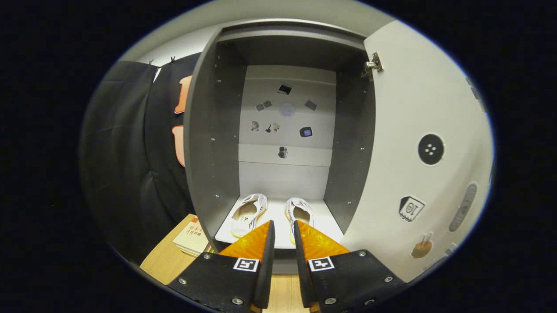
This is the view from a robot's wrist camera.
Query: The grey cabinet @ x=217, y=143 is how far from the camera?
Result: The camera is 34.0 centimeters from the grey cabinet @ x=217, y=143.
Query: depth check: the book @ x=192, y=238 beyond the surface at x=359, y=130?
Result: yes
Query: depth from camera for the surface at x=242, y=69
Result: Estimated at 42.3 centimeters.
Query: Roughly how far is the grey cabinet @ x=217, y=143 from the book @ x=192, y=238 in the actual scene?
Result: The distance is about 48.8 centimeters.
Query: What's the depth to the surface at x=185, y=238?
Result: Roughly 41.8 centimeters.
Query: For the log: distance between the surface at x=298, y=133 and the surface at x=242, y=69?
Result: It's about 35.3 centimeters.
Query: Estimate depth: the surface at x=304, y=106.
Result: Depth: 49.7 centimeters.
